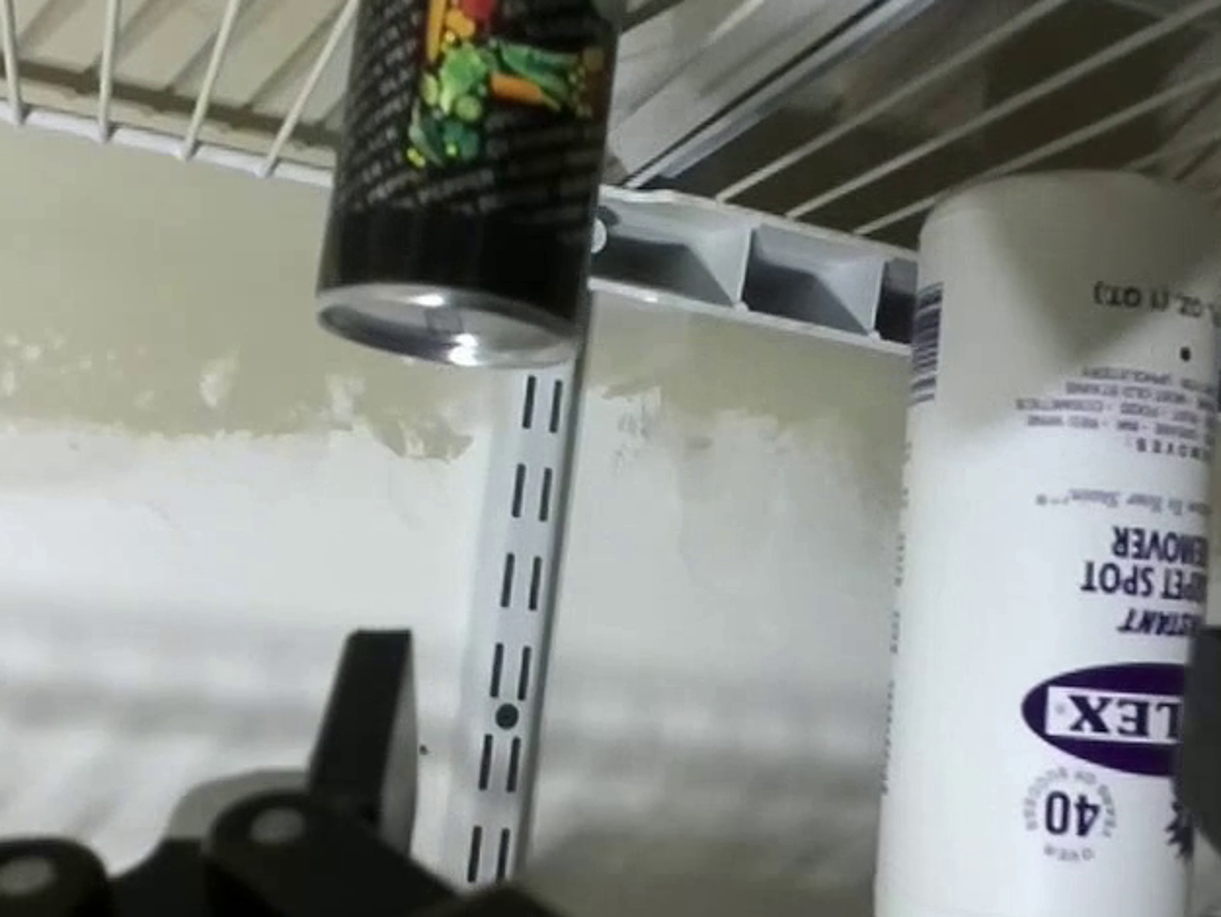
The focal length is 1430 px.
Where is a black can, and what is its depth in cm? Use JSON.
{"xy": [480, 77], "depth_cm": 19.9}
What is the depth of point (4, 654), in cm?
45.6
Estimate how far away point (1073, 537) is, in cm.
35.7
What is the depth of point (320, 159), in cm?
46.5
